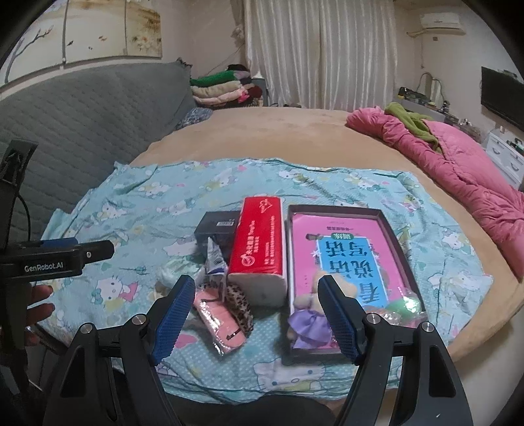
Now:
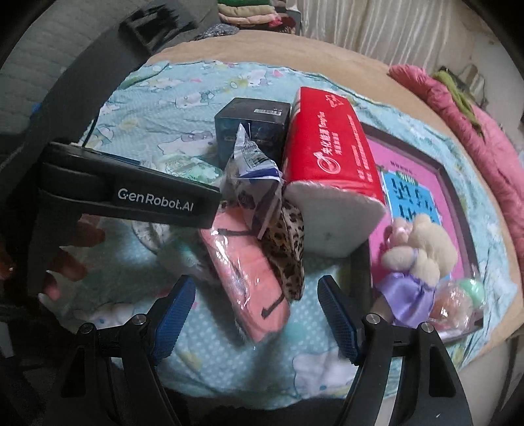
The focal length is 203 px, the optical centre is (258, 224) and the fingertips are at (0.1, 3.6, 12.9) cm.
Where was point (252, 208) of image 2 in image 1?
[216, 287]
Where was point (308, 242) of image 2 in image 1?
[253, 301]
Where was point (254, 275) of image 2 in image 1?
[221, 320]
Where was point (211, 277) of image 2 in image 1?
[202, 324]
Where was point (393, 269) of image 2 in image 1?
[299, 308]
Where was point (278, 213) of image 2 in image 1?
[226, 289]
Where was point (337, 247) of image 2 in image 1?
[272, 301]
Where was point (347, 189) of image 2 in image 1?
[256, 272]
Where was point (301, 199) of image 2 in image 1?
[236, 280]
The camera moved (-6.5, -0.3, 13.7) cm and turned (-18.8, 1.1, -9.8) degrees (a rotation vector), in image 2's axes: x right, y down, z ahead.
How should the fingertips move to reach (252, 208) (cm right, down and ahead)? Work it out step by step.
In image 1: (216, 287)
Lens distortion: too large to triangulate
Depth by eye ≈ 14.2 cm
Right of the camera = (x - centre x) × depth / focal length = (252 - 258) × 14.2 / 203 = -0.4 cm
Down from the camera = (y - centre y) × depth / focal length = (208 - 224) × 14.2 / 203 = -1.1 cm
Offset = (right, down, depth) - fingertips = (-0.4, -1.1, 14.2) - (0.1, 3.6, 12.9) = (-0.5, -4.7, 1.3) cm
Between the fingers? no
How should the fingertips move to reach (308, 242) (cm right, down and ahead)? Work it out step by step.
In image 1: (253, 301)
Lens distortion: small
Corrected for the turn = (253, 301) rotated by (18.8, -1.1, 9.8) degrees = (243, 229)
Disparity in x = 243 - 308 = -65 px
Pixels from centre = 243 - 258 = -15 px
Depth = (focal length × move right - pixels from centre × move ahead) / disparity = (203 × (-6.5) - (-15) × 13.7) / (-65) = (-1319.5 - (-205.5)) / (-65) = -1114 / (-65) = 17.1 cm
Right of the camera ≈ 4.4 cm
Down from the camera ≈ 1.6 cm
Offset = (right, down, depth) - fingertips = (4.4, 1.6, 17.1) - (0.1, 3.6, 12.9) = (4.3, -2.0, 4.2) cm
Between the fingers? no
